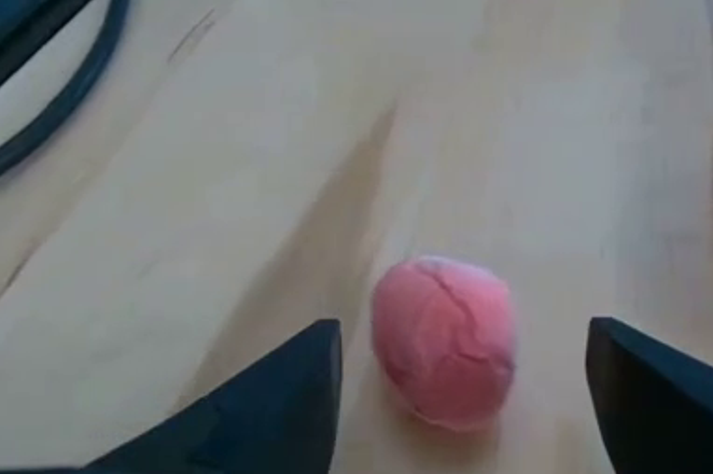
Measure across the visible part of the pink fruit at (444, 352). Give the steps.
Real size ≈ 3.4 cm
Edges: (444, 258), (444, 428)
Size in pixels = 428 - 258 = 170 px
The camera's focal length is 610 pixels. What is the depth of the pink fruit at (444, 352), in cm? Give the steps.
Distance from the camera = focal length * real size / size in pixels = 610 * 3.4 / 170 = 12.2 cm
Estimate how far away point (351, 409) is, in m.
0.135
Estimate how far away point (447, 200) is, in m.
0.174
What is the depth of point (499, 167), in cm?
18.1
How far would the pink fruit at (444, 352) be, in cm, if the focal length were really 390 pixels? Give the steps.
Distance from the camera = focal length * real size / size in pixels = 390 * 3.4 / 170 = 7.8 cm
